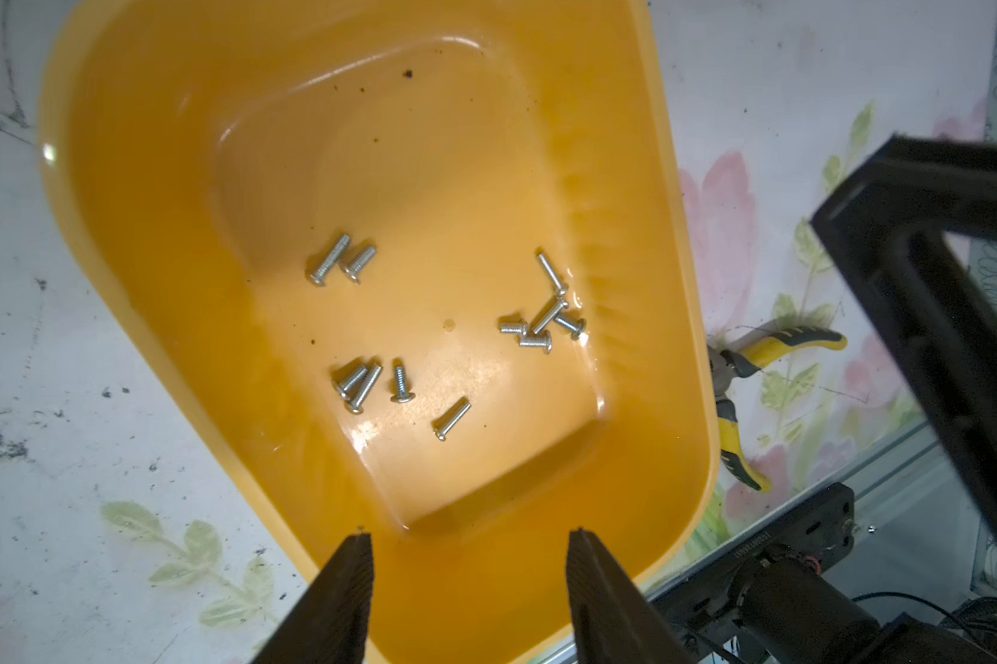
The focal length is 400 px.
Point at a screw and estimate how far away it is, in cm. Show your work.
Position in the image: (320, 271)
Opposite edges: (314, 283), (344, 233)
Apparent span = √((344 − 314)² + (283 − 233)²) = 58 px
Real span ≈ 2.3 cm
Distance from the camera = focal length × real span / apparent span = 400 × 2.3 / 58 = 15.9 cm
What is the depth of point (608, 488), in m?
0.216
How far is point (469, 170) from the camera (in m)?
0.176
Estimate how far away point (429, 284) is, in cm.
18.4
